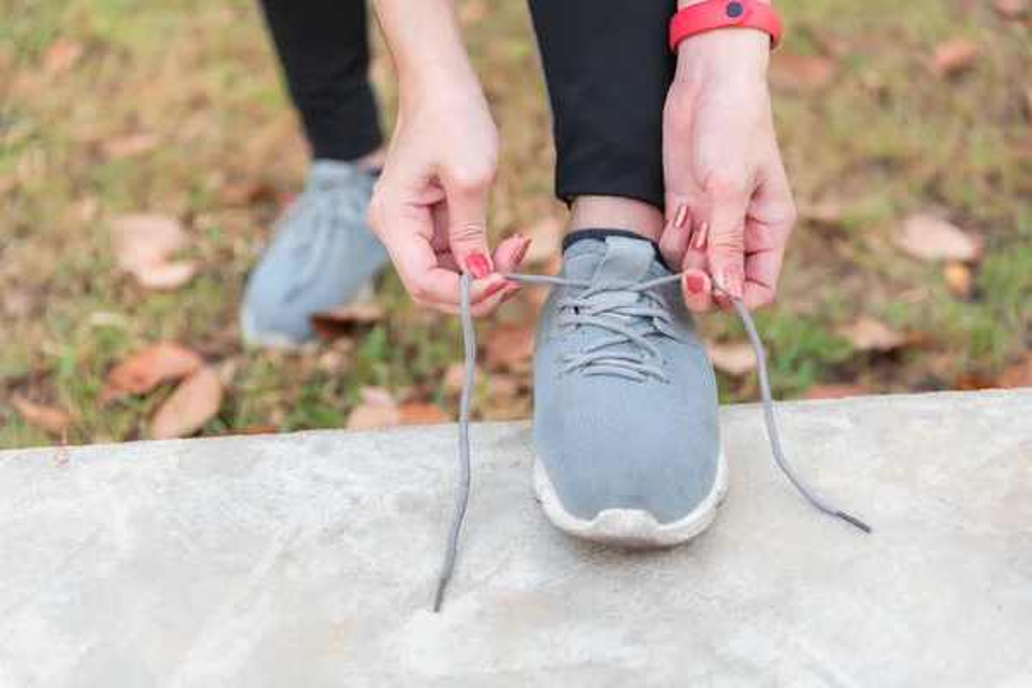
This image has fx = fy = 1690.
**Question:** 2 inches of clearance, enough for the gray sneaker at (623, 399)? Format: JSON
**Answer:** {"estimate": false}

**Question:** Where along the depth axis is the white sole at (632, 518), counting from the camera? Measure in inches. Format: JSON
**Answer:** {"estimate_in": 35.1}

